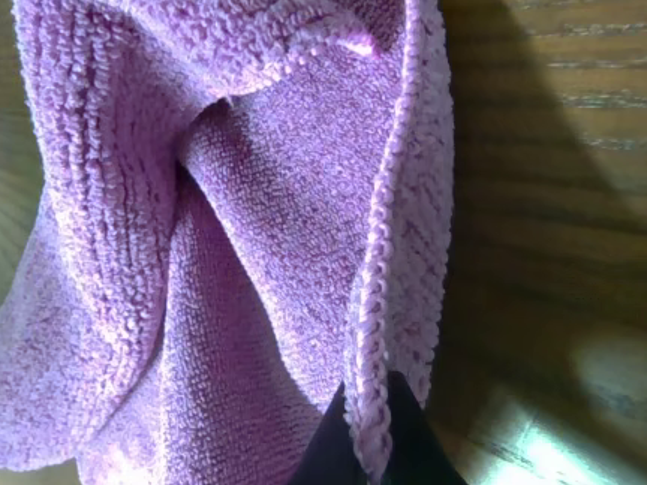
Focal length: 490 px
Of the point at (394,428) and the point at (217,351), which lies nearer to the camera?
point at (394,428)
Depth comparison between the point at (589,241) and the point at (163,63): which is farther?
point at (163,63)
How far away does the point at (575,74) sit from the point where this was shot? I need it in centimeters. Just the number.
8.0
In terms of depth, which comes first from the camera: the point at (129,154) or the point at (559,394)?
point at (559,394)
